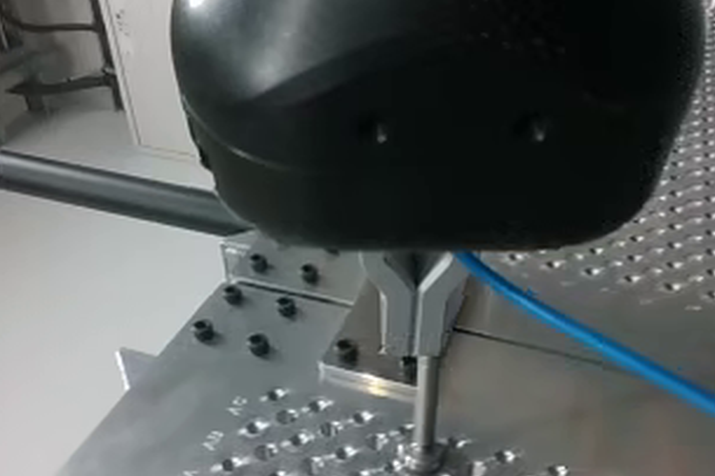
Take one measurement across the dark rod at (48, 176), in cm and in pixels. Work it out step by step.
Actual size ~ 3.0 cm
Edges: (44, 198), (52, 159)
Size in the image = sqrt((52 - 44)**2 + (198 - 159)**2) = 40 px
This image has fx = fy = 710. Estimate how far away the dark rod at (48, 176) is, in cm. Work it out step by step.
Distance = focal length * actual size / size in the image = 710 * 3.0 / 40 = 53.2 cm
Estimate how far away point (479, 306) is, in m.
0.36
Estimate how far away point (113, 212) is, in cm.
52.0
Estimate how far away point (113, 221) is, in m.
1.68
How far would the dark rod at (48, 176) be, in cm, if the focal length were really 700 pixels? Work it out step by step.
Distance = focal length * actual size / size in the image = 700 * 3.0 / 40 = 52.5 cm
